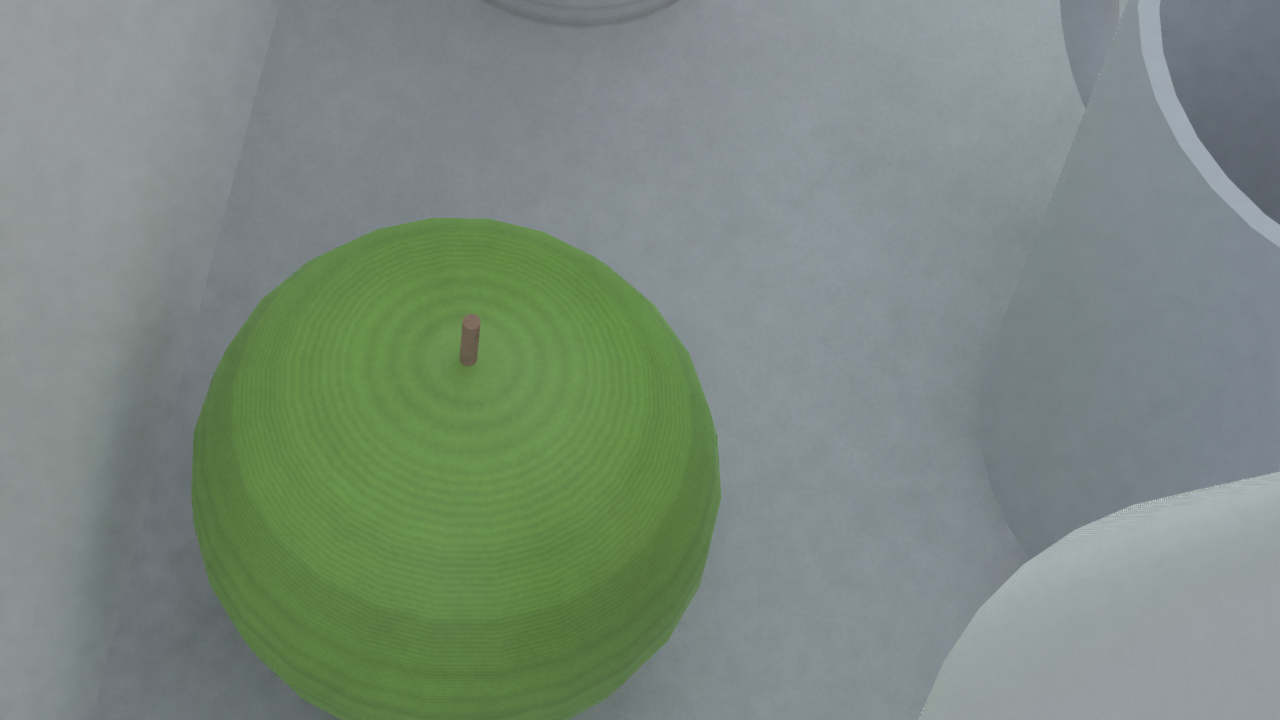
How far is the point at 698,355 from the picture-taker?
20.04 inches

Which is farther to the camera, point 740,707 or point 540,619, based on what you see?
point 740,707

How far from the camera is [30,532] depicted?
1.268 ft

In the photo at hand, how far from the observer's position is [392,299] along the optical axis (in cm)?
42.5

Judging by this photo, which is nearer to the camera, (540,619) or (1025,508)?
(540,619)

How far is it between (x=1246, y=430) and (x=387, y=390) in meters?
0.123

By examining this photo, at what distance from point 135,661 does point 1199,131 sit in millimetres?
196

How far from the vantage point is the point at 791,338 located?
51.3 cm

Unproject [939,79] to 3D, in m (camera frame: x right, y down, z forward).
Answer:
(0.055, -0.051, 0.543)

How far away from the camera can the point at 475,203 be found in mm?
520

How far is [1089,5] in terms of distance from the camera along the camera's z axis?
50.3 centimetres

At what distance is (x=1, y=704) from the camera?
0.387 m

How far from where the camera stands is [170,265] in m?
0.464

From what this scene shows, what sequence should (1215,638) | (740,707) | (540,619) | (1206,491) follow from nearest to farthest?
1. (1215,638)
2. (1206,491)
3. (540,619)
4. (740,707)

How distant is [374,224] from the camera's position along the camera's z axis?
0.516 metres

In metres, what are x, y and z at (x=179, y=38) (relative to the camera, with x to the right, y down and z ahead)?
(-0.067, -0.047, 0.435)

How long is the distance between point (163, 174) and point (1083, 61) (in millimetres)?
162

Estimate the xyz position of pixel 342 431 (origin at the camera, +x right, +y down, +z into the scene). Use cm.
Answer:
(-4.2, 1.0, 41.6)

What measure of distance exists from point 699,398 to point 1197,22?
3.96 inches

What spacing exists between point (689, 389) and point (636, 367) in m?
0.013

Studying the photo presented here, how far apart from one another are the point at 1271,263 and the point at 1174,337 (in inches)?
1.17

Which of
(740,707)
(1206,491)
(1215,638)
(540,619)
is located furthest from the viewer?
(740,707)

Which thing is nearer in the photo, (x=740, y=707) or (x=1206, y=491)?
(x=1206, y=491)
